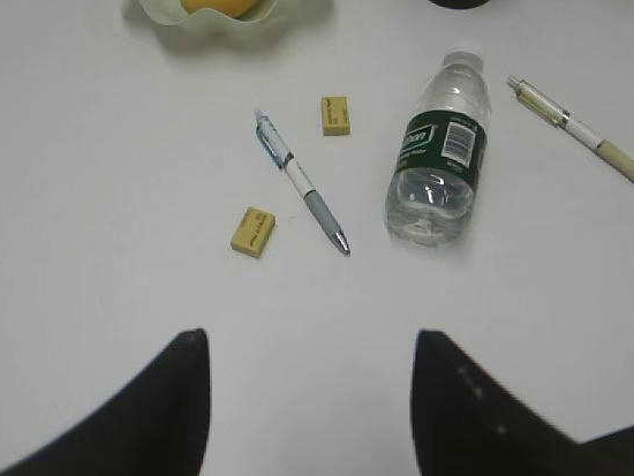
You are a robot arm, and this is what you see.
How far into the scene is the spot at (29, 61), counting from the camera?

486 millimetres.

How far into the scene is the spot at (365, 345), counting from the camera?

373 millimetres.

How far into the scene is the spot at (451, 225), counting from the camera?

381 millimetres.

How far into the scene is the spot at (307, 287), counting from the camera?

391 millimetres.

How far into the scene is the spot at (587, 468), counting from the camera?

73 millimetres.

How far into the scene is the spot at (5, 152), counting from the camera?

439 millimetres.

